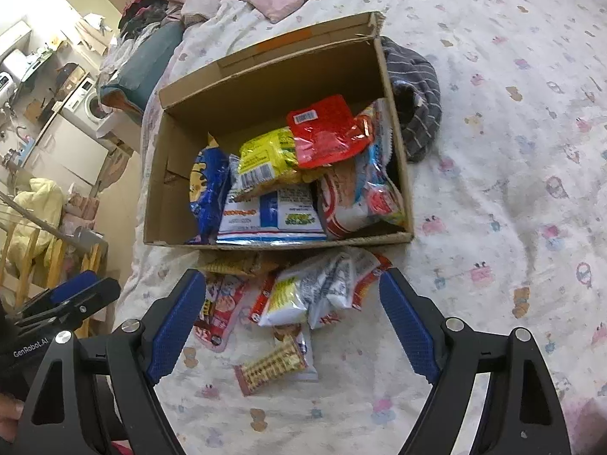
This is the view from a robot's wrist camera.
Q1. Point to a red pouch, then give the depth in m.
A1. (326, 129), 0.237 m

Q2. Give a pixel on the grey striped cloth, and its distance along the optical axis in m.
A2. (415, 98), 0.237 m

